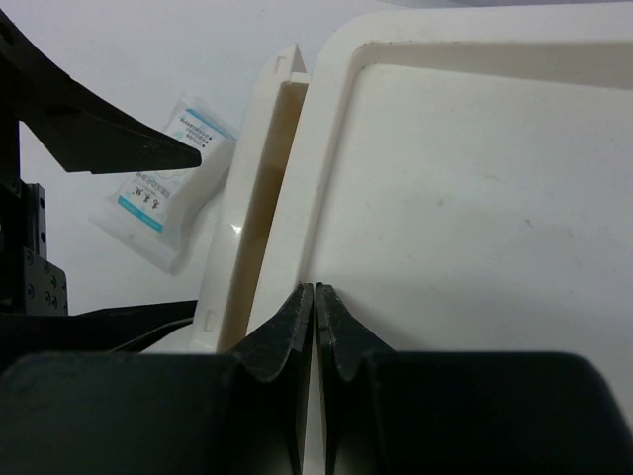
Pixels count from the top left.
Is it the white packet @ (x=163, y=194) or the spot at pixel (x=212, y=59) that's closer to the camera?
The white packet @ (x=163, y=194)
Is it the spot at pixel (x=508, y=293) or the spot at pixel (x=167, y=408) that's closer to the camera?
The spot at pixel (x=167, y=408)
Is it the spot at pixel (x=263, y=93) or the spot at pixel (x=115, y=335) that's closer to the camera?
The spot at pixel (x=115, y=335)
